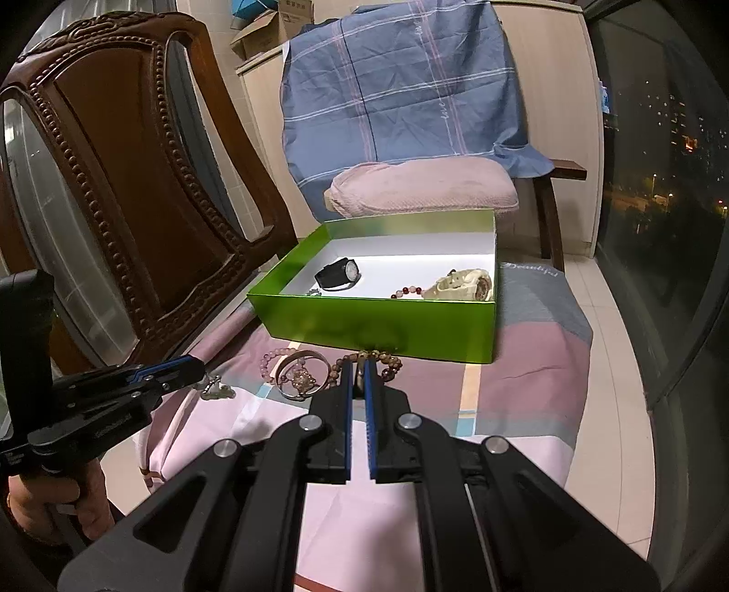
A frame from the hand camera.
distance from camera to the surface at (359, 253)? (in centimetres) 47.0 centimetres
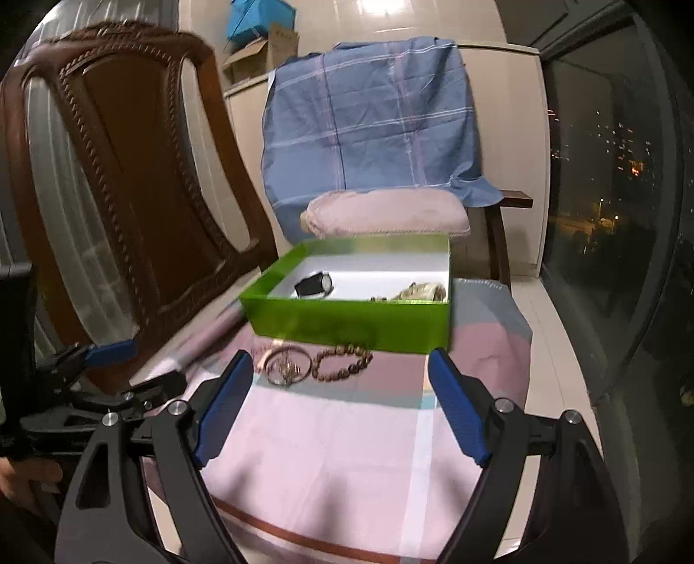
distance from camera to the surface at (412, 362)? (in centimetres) 28.5 centimetres
